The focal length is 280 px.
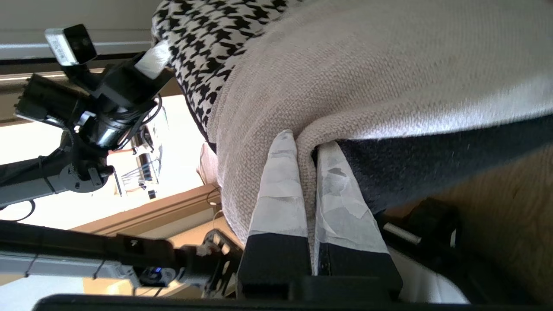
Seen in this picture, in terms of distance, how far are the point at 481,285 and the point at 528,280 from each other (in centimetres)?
9.1

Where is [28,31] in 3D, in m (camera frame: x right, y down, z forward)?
(-0.388, -0.194, 0.428)

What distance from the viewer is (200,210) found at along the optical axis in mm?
1647

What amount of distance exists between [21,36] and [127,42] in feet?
0.488

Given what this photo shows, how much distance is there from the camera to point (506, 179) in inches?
20.53

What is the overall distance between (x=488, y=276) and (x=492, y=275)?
1.0 centimetres

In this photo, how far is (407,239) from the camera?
60.5cm

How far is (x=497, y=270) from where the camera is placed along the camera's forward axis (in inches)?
22.67

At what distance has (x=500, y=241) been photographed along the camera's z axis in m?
0.558

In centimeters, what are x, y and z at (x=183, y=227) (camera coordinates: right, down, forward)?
(-54.4, 41.0, 159.4)

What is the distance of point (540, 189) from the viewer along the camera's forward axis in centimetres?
48.4

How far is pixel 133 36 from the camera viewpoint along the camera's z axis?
51.0 centimetres

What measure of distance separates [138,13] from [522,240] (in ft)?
2.749

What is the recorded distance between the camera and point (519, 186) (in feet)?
1.670

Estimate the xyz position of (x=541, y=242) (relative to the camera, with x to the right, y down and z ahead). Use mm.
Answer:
(482, 160, 505)

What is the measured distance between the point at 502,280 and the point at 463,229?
0.115 metres

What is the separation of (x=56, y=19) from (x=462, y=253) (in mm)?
881

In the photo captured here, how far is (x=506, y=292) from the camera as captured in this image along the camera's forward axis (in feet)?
1.783
